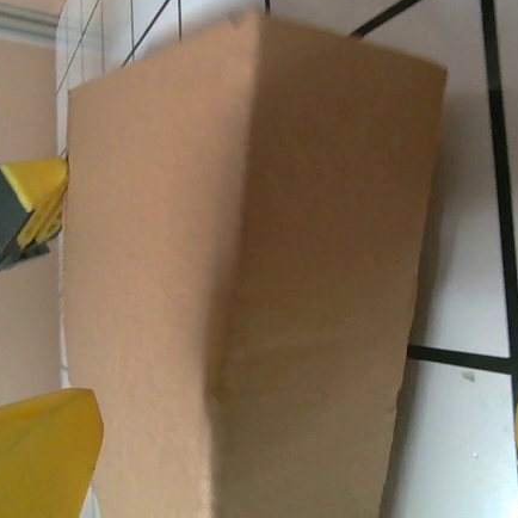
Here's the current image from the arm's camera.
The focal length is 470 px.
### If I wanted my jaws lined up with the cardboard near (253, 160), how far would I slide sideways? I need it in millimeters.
left: 11 millimeters

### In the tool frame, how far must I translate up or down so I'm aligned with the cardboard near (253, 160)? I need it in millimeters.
up: 44 millimeters

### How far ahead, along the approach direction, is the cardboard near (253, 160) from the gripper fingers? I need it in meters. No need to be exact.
about 0.02 meters

